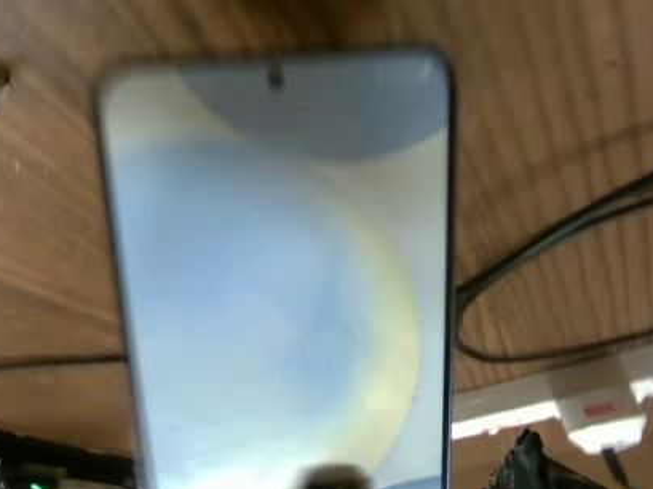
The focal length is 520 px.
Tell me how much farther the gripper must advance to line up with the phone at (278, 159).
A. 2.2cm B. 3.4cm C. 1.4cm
B. 3.4cm

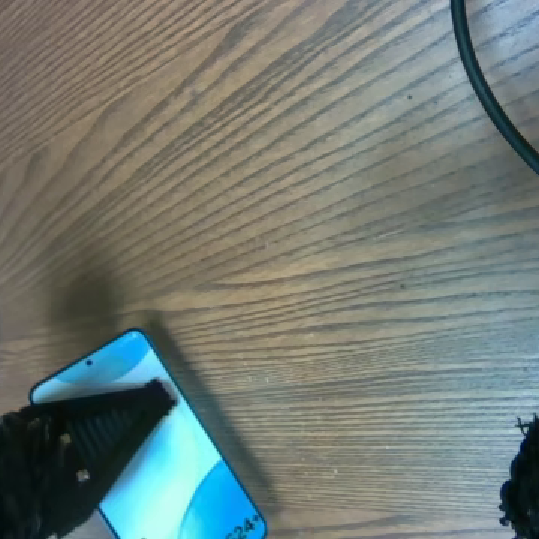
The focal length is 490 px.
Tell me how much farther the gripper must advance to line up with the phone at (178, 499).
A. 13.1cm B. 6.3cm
A. 13.1cm

